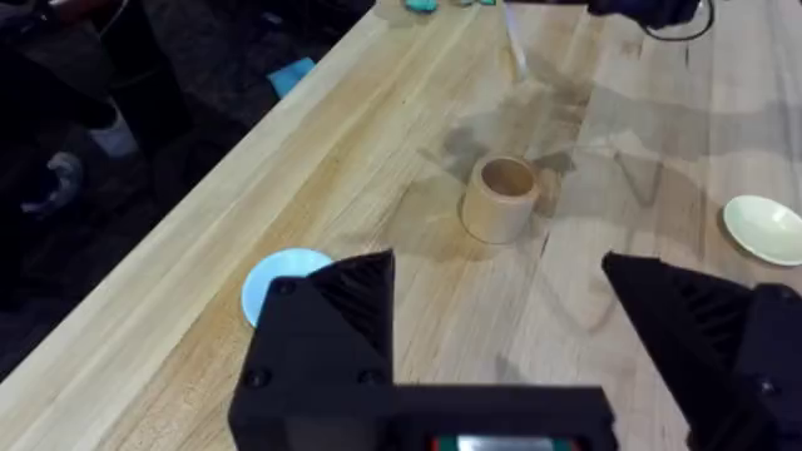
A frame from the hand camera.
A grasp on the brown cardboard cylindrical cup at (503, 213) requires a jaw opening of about 6cm.
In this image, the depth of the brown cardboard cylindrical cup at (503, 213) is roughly 38cm.
